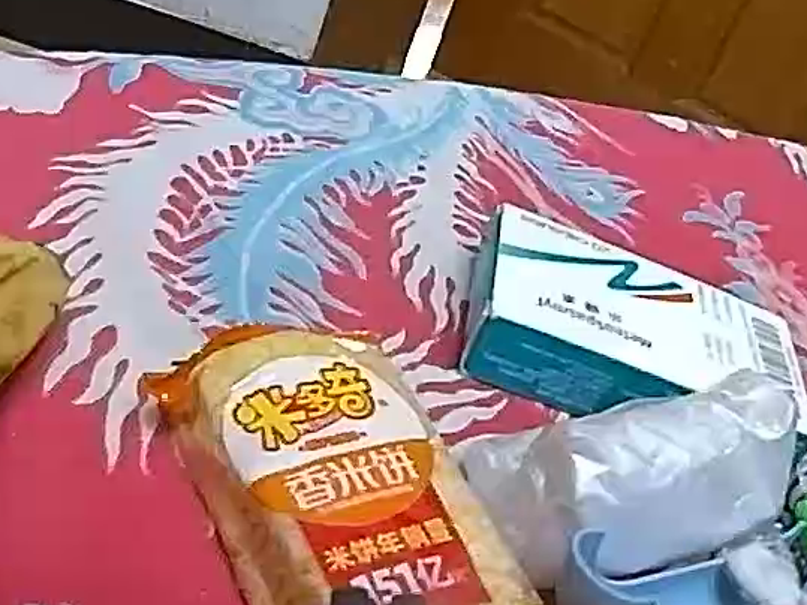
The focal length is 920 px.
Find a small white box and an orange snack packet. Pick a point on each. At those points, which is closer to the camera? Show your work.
Small white box: pixel (577, 327), depth ≈ 20.5 cm
Orange snack packet: pixel (327, 481), depth ≈ 14.9 cm
Depths: 14.9 < 20.5
Answer: orange snack packet
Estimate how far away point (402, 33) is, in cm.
132.7
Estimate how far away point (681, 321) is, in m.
0.222
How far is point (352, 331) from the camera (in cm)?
21.0
